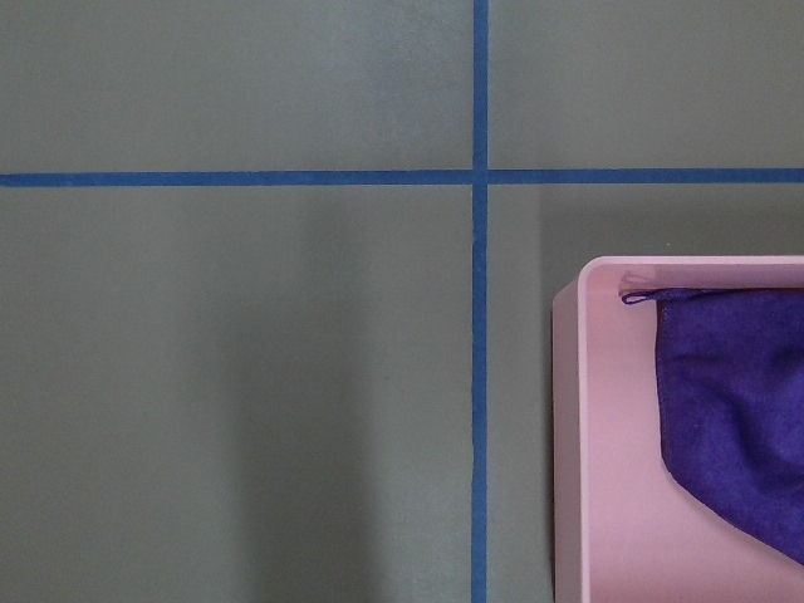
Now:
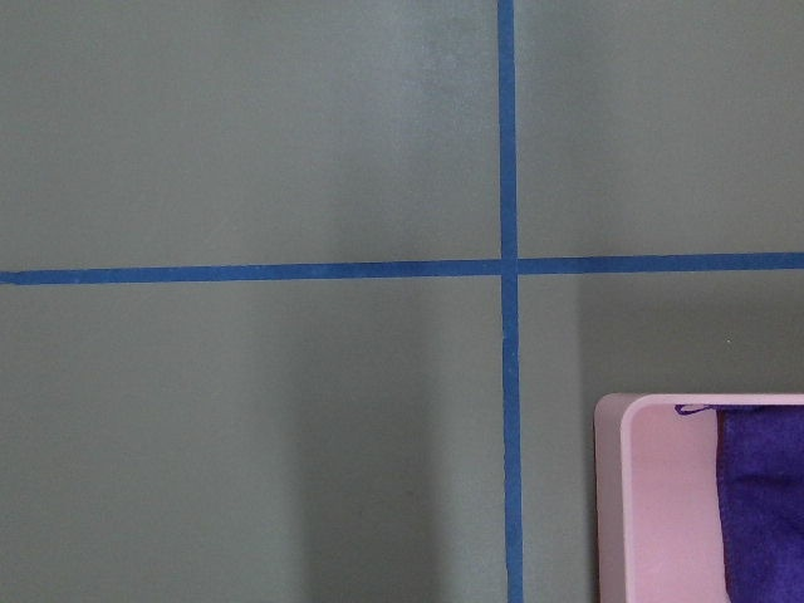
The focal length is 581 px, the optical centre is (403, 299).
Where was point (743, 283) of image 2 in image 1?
[680, 194]
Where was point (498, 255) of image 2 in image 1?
[470, 166]
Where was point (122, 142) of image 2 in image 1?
[114, 53]
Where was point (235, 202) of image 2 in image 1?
[226, 113]
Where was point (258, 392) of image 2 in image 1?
[246, 289]
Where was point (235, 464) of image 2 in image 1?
[224, 355]
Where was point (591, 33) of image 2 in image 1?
out of view
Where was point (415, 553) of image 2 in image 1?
[391, 433]
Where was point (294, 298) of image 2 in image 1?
[282, 202]
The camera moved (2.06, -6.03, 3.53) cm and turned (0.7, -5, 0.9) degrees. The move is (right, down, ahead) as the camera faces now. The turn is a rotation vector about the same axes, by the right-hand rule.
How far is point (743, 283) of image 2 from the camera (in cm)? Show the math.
Match in image 1: (680, 194)
Lens distortion: small
With the camera's turn undone = (680, 194) rotated by (-0.7, 5, -0.9) degrees = (743, 192)
Disparity in y = 192 − 283 = -91 px
Pixels from centre = 192 − 299 = -107 px
Depth = (focal length × move down − pixels from centre × move ahead) ÷ disparity = (581 × (-6.03) − (-107) × 3.53) ÷ (-91) = (-3503.43 − (-377.71)) ÷ (-91) = -3125.72 ÷ (-91) = 34.3 cm
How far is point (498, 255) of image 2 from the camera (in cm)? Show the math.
Match in image 1: (470, 166)
Lens distortion: small
With the camera's turn undone = (470, 166) rotated by (-0.7, 5, -0.9) degrees = (520, 170)
Disparity in y = 170 − 255 = -85 px
Pixels from centre = 170 − 299 = -129 px
Depth = (focal length × move down − pixels from centre × move ahead) ÷ disparity = (581 × (-6.03) − (-129) × 3.53) ÷ (-85) = (-3503.43 − (-455.37)) ÷ (-85) = -3048.06 ÷ (-85) = 35.9 cm
